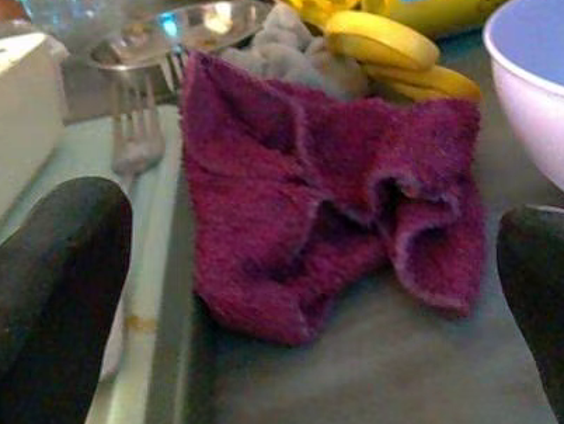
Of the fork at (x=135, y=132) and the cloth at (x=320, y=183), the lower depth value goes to the cloth.
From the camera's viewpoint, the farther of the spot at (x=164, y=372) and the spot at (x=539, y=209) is the spot at (x=164, y=372).
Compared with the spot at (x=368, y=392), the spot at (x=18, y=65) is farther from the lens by 0.089 meters.
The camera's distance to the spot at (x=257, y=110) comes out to 0.211 meters.
